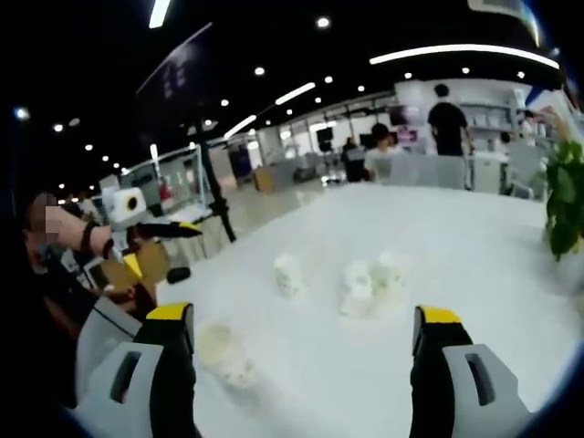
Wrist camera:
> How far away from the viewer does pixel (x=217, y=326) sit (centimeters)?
roughly 21.4 centimeters
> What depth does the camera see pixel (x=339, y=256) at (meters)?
roughly 0.489 meters
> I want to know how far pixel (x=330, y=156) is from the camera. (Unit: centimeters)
roughly 483.6 centimeters
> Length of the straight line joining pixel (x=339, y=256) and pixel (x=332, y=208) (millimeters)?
roughly 400 millimeters
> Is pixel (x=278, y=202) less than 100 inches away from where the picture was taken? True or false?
false
